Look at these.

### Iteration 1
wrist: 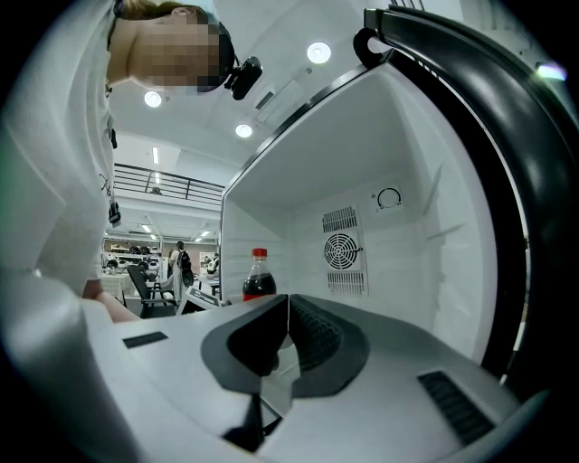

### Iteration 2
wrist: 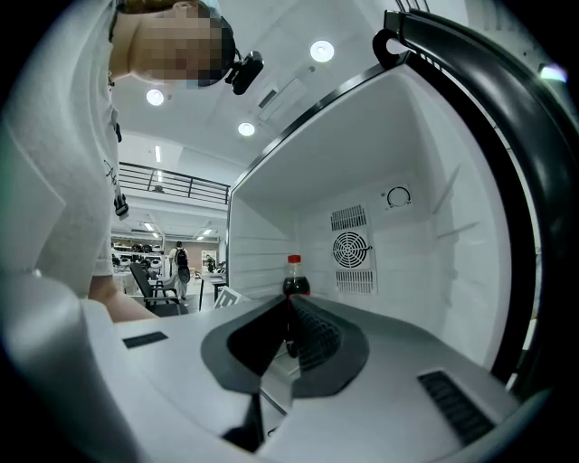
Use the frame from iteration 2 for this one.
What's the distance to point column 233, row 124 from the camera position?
308.8 cm, roughly.
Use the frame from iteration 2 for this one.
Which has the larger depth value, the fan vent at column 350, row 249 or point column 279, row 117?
I think point column 279, row 117.
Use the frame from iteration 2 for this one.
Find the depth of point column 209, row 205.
Its depth is about 380.2 cm.
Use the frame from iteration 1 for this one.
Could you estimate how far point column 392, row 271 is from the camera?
That's 22.5 cm.
